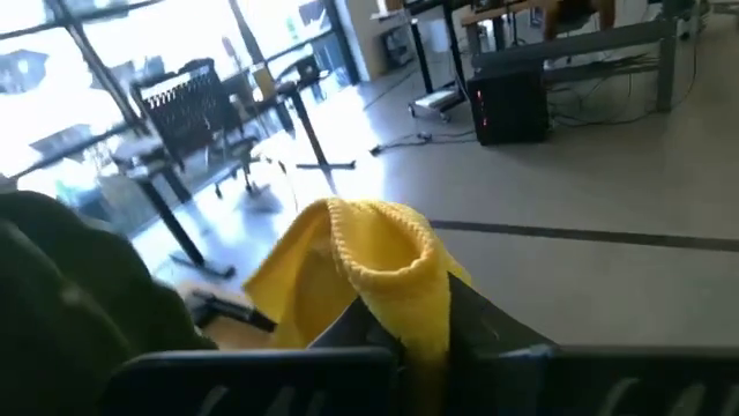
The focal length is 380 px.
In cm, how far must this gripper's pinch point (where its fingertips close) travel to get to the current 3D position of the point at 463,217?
213.4

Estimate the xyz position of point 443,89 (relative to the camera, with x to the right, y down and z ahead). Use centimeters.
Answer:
(72.0, -124.1, 386.4)

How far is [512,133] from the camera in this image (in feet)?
9.097

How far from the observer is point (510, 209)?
2.121 metres

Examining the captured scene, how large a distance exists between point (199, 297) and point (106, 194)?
11.147 feet

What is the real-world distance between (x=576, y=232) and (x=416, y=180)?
3.919 feet

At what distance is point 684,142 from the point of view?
2135 mm

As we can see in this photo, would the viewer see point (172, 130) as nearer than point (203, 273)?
Yes

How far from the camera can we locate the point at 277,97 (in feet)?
9.106

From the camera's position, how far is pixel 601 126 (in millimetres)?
2580

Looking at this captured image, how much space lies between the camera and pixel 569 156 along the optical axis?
94.39 inches

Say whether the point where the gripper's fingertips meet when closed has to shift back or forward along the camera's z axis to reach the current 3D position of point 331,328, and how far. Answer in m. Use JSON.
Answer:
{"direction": "back", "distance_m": 0.044}

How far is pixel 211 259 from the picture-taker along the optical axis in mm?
2639

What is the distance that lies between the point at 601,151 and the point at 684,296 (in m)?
1.209

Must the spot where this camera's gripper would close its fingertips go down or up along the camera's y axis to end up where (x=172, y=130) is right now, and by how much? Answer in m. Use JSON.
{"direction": "up", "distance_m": 0.472}

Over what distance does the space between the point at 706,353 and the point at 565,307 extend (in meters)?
1.649

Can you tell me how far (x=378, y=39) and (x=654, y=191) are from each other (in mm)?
4484

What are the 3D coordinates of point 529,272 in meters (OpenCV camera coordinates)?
(0.702, 0.282, 1.691)

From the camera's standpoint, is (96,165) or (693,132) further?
(96,165)

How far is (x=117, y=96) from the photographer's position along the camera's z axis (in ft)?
10.910

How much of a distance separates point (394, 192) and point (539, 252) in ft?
3.813

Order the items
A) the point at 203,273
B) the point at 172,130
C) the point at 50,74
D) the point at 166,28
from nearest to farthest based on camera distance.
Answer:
the point at 172,130
the point at 203,273
the point at 50,74
the point at 166,28

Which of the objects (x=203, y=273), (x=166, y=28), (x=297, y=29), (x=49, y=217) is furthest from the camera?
(x=297, y=29)

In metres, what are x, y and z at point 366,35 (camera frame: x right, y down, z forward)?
(-0.109, -2.470, 5.283)

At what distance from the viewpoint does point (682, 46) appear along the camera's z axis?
330.3 cm

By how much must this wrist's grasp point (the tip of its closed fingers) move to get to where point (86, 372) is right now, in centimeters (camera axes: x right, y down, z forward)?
(-10.6, 3.5, 1.3)
